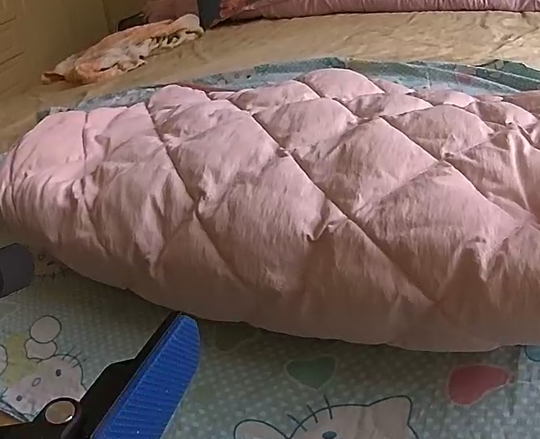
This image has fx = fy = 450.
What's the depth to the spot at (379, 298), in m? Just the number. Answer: 0.221
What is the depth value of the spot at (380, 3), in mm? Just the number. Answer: 1231
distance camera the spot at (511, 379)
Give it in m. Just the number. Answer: 0.225
